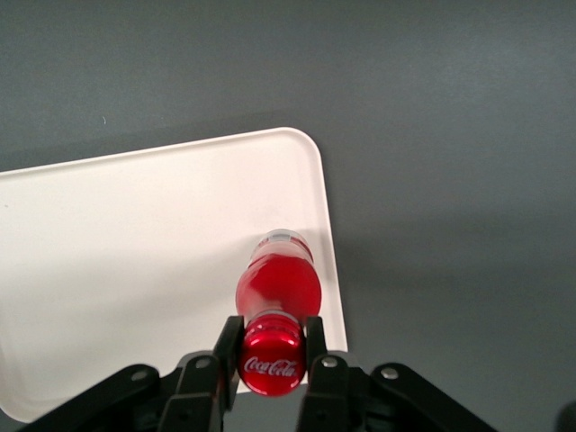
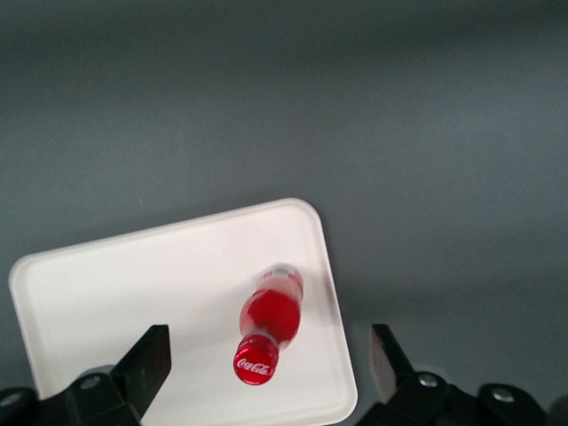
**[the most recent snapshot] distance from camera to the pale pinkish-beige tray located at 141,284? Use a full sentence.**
The depth of the pale pinkish-beige tray located at 141,284 is 35.9 centimeters.

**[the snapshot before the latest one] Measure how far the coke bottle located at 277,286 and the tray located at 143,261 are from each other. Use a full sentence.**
distance from the coke bottle located at 277,286 to the tray located at 143,261 is roughly 20.6 centimeters

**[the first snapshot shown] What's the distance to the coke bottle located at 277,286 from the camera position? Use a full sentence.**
Along the camera's viewing axis, the coke bottle located at 277,286 is 16.1 centimeters out.

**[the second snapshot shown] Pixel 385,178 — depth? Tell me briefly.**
From the lens, pixel 385,178 is about 35.0 centimeters away.

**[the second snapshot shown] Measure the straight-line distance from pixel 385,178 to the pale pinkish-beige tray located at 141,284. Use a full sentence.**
Between pixel 385,178 and the pale pinkish-beige tray located at 141,284, the distance is 27.7 centimeters.

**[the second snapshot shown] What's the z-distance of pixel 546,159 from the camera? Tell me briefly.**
Along the camera's viewing axis, pixel 546,159 is 34.3 centimeters out.

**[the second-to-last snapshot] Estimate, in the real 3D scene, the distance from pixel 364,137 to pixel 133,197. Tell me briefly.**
Pixel 364,137 and pixel 133,197 are 21.3 centimeters apart.

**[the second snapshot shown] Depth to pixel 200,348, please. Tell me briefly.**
Pixel 200,348 lies at roughly 36.2 centimeters from the camera.

